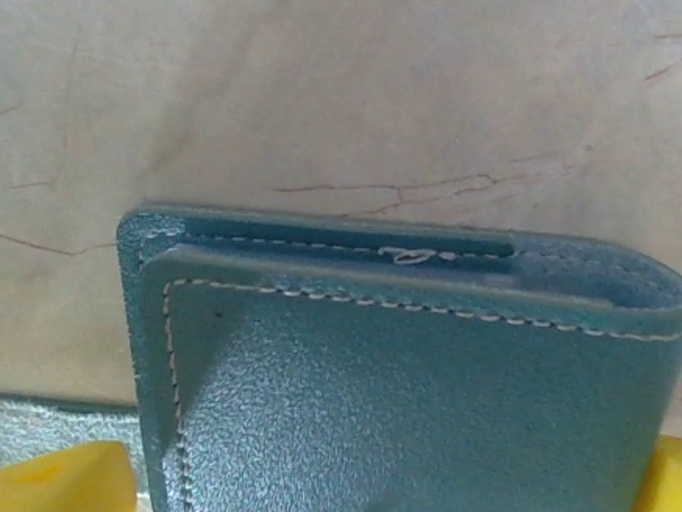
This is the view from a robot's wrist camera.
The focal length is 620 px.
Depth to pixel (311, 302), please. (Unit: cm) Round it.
8 centimetres
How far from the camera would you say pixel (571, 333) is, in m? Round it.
0.07 metres
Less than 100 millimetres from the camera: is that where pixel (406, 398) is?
yes
